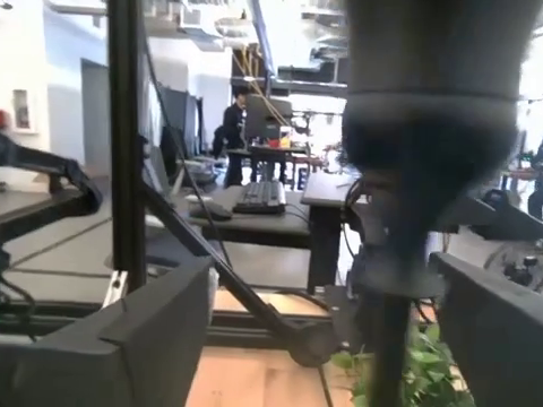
Give an estimate of the distance between the point at x=18, y=235 and the point at x=192, y=54. In metres, please. Roughly is fine. 4.5 m
Give an estimate of the distance between the point at x=151, y=313 and the point at x=334, y=63. In metres, please. Roughly is fine. 4.9 m
Give an estimate of the distance between the point at x=84, y=50 and the point at x=287, y=173. In metres, please. Roughly is fine. 3.5 m
What is the distance between the camera and the point at x=84, y=50 in metres? Roughly is fine. 5.1 m
